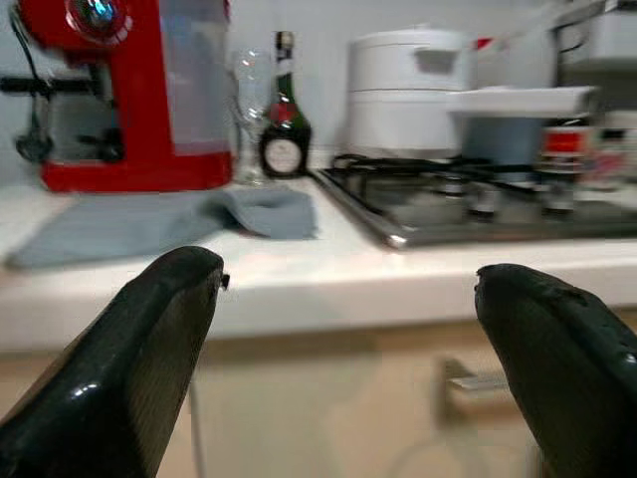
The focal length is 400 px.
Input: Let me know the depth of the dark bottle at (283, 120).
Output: ~0.662 metres.
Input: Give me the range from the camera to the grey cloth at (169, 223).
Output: ~0.359 metres.
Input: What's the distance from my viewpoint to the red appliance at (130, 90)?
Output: ~0.521 metres.
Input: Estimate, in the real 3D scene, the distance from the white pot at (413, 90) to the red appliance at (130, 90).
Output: ~0.377 metres.
